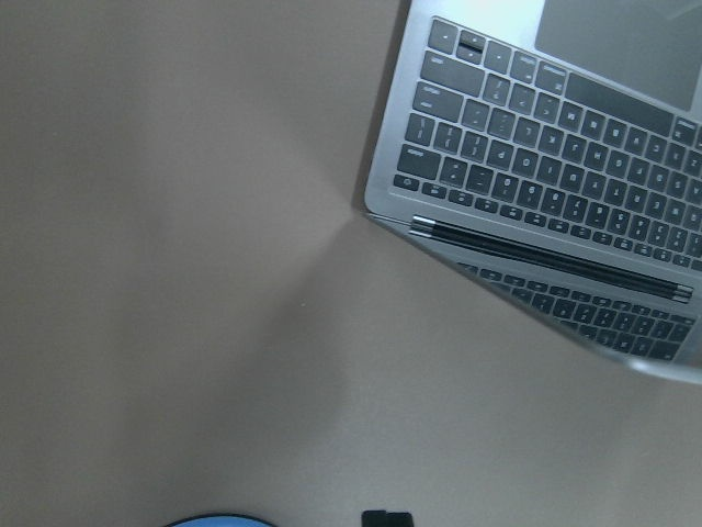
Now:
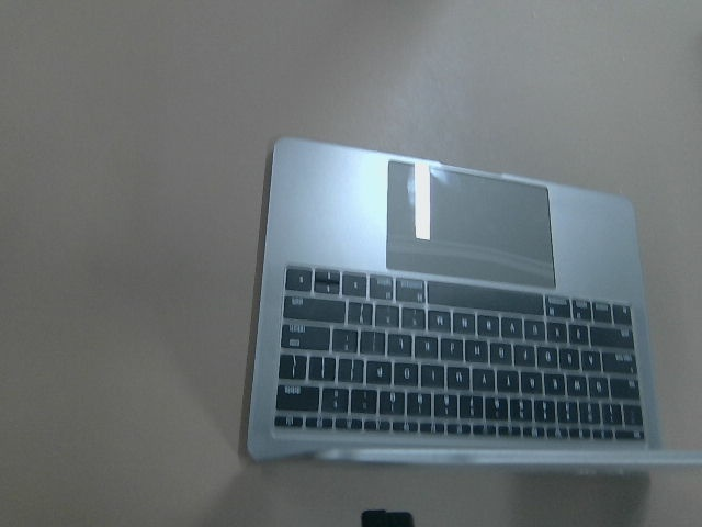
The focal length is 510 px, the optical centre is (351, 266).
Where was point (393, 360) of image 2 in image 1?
[516, 145]
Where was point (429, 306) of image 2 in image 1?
[565, 99]
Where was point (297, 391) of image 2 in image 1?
[420, 154]
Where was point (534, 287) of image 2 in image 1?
[669, 105]
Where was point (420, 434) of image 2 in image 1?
[523, 222]
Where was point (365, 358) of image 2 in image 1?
[491, 136]
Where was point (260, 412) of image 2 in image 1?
[381, 166]
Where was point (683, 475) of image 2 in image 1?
out of view
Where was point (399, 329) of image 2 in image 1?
[530, 115]
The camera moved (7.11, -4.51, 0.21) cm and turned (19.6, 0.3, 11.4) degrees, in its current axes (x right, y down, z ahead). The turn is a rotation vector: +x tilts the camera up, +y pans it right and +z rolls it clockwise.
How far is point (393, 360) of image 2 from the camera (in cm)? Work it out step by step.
Same point in image 1: (516, 145)
Lens distortion: small
Without the rotation = (516, 145) rotated by (-19.6, -0.3, -11.4) degrees = (499, 292)
Parallax in x = 499 − 393 = 106 px
Pixels from centre = 499 − 351 = 148 px
Depth = (focal length × move right − pixels from centre × move ahead) ÷ parallax = (510 × 7.11 − 148 × 0.21) ÷ 106 = (3626.1 − 31.08) ÷ 106 = 3595.02 ÷ 106 = 33.9 cm
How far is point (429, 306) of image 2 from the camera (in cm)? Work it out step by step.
Same point in image 1: (565, 99)
Lens distortion: small
Without the rotation = (565, 99) rotated by (-19.6, -0.3, -11.4) degrees = (531, 242)
Parallax in x = 531 − 429 = 102 px
Pixels from centre = 531 − 351 = 180 px
Depth = (focal length × move right − pixels from centre × move ahead) ÷ parallax = (510 × 7.11 − 180 × 0.21) ÷ 102 = (3626.1 − 37.8) ÷ 102 = 3588.3 ÷ 102 = 35.2 cm
